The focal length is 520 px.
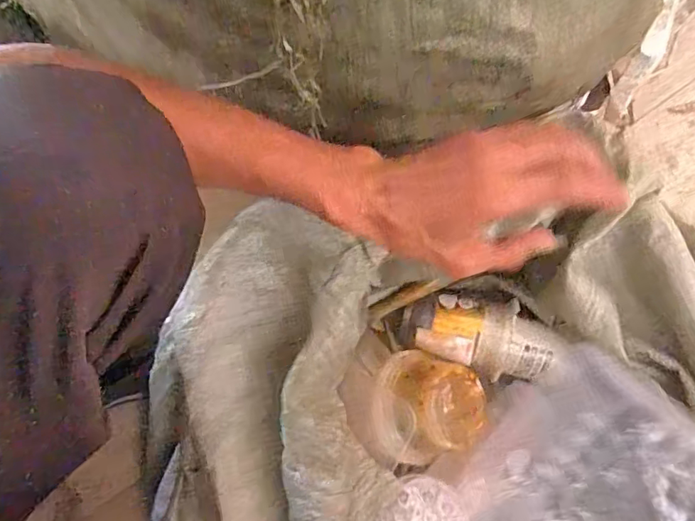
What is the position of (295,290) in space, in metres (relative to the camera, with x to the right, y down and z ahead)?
(-0.049, 0.028, 0.485)

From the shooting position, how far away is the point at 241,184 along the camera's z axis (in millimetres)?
338

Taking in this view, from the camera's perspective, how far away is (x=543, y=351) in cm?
52.8

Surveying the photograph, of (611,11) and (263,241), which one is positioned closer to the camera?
(611,11)

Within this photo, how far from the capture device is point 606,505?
340 millimetres

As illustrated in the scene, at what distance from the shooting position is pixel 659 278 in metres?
0.468

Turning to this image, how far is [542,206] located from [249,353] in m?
0.291

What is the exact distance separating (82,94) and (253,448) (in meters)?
0.322

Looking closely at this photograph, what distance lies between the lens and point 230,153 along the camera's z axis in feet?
1.060

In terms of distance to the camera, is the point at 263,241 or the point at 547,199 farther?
the point at 263,241

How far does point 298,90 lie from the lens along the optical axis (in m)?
0.391

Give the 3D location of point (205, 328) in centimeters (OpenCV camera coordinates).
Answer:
(-12.6, 6.0, 45.9)

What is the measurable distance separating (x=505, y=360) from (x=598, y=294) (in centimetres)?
11.6

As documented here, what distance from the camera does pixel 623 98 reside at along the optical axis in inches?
19.87

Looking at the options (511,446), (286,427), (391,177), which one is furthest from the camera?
(511,446)

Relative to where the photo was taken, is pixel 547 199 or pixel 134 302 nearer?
pixel 547 199

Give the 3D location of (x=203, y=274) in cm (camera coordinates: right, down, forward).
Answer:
(-12.7, 1.2, 45.8)

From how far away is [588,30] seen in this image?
0.393 metres

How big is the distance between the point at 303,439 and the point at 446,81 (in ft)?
1.040

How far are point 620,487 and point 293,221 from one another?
1.062 feet

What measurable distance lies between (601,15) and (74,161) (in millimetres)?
377

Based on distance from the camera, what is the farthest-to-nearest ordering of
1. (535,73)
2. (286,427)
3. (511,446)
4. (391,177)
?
(511,446), (286,427), (535,73), (391,177)

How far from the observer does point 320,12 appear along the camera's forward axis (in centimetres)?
31.4
